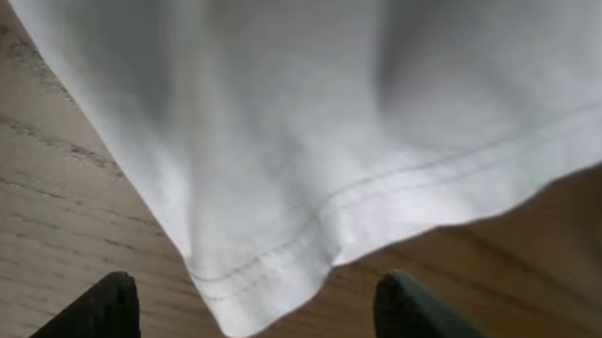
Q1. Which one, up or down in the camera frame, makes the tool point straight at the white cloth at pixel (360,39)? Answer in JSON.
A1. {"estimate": "up"}

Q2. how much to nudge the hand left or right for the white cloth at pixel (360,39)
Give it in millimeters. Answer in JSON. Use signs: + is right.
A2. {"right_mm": 24}

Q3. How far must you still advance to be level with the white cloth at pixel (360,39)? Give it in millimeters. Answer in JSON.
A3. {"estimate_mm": 39}

